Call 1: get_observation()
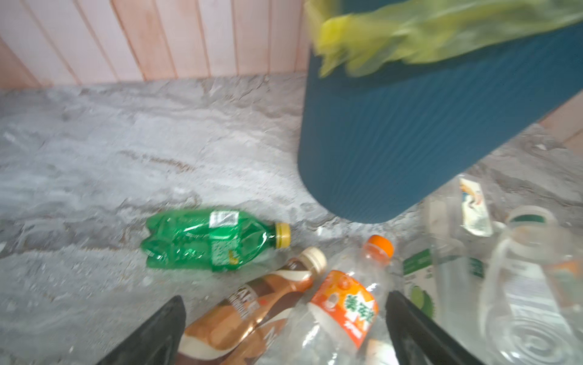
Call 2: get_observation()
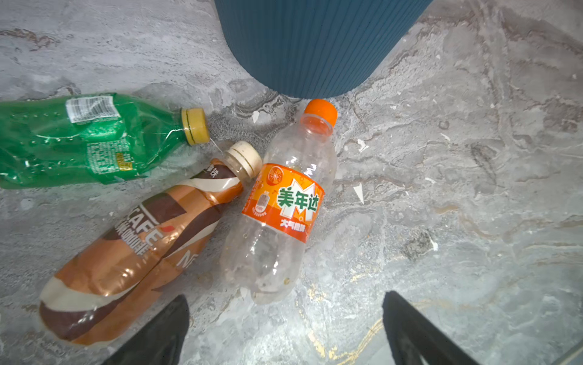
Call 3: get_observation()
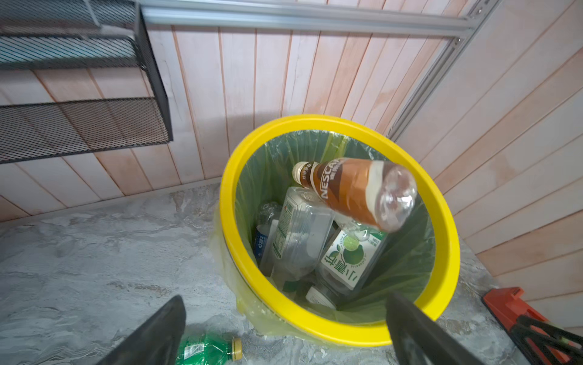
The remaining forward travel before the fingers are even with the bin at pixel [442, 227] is 13.4 centimeters.
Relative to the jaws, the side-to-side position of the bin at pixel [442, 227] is 18.8 centimeters to the right.
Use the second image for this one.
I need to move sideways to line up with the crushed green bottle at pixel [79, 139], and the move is 15.8 centimeters to the left.
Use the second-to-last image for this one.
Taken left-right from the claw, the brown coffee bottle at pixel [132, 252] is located 9.5 centimeters to the left.
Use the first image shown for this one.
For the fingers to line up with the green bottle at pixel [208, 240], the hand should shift 8.4 centimeters to the left.
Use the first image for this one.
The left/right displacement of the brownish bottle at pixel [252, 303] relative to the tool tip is 2.8 centimeters to the left.
